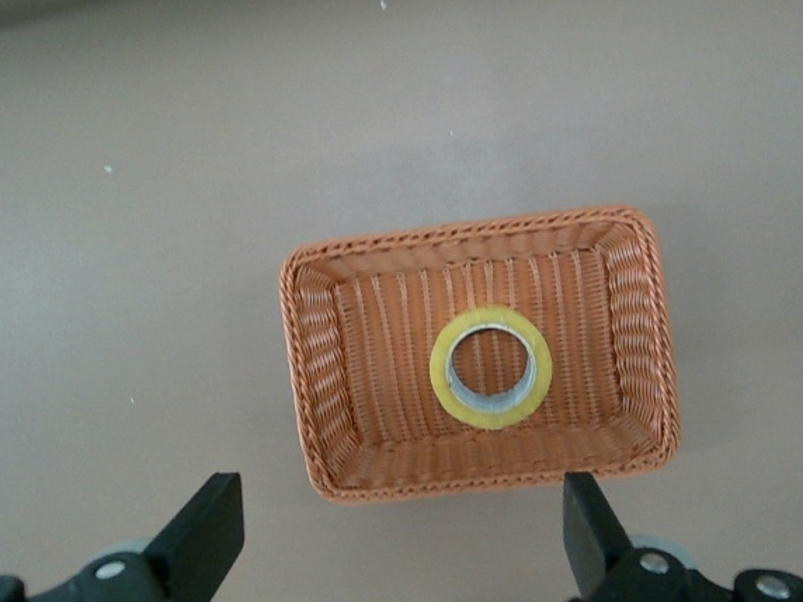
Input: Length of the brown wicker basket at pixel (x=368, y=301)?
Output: About 13.5 in, I think.
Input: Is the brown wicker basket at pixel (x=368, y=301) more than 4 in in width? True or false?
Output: true
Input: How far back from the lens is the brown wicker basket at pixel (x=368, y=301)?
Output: 21.7 in from the camera.
